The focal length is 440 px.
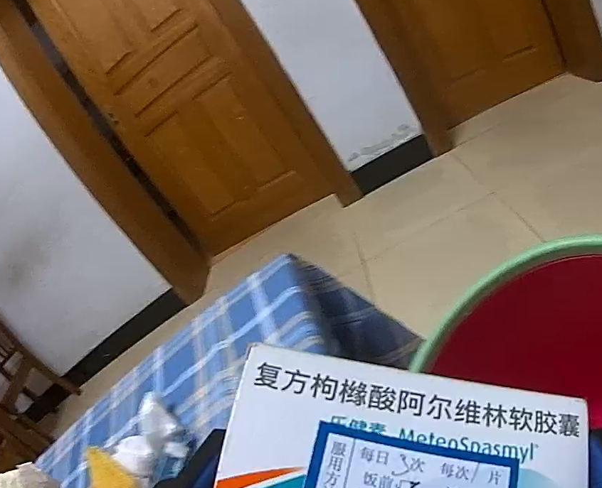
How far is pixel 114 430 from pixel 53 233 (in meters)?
1.777

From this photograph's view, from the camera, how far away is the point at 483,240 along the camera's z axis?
1202 mm

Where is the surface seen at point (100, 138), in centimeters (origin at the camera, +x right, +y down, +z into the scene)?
(-98.1, -52.7, 191.1)

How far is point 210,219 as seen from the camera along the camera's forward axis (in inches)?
88.38

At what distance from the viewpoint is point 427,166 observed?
1768mm

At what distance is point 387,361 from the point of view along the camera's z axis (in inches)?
21.85

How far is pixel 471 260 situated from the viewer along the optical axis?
3.818 feet

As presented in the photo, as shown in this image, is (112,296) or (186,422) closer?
(186,422)

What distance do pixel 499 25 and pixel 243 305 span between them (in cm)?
195.0

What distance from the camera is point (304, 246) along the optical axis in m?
1.830

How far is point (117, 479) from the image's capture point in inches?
11.17

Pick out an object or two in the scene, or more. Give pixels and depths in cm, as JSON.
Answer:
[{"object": "white medicine box", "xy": [405, 479], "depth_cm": 8.2}]

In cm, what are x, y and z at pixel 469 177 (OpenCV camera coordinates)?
(60.8, -25.8, 152.1)

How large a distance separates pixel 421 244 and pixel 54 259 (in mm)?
1742

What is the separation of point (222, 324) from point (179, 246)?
1763 mm

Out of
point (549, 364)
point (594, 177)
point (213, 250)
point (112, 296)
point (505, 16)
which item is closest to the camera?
point (549, 364)

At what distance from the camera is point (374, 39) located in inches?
61.86

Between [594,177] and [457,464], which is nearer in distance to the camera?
[457,464]
